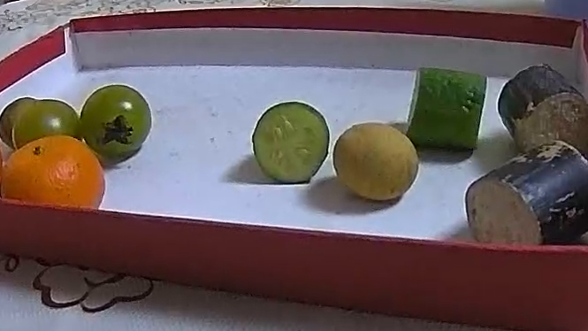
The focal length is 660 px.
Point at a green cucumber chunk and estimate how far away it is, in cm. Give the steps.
Location: (449, 100)
Edge pixels: (440, 148), (452, 69)
Span in pixels = sqrt((452 - 440)^2 + (148 - 69)^2) = 80 px
Actual span: about 3.3 cm
Depth = focal length * actual span / span in pixels = 660 * 3.3 / 80 = 27.2 cm
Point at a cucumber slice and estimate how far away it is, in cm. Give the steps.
Location: (292, 132)
Edge pixels: (290, 102), (290, 183)
Span in pixels = 183 - 102 = 81 px
Actual span: about 3.2 cm
Depth = focal length * actual span / span in pixels = 660 * 3.2 / 81 = 26.1 cm
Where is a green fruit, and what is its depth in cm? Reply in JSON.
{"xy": [115, 120], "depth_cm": 28.4}
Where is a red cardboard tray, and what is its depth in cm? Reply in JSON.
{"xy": [361, 57], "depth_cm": 35.3}
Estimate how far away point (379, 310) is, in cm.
20.1
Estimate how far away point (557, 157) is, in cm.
20.6
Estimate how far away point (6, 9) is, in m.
0.613
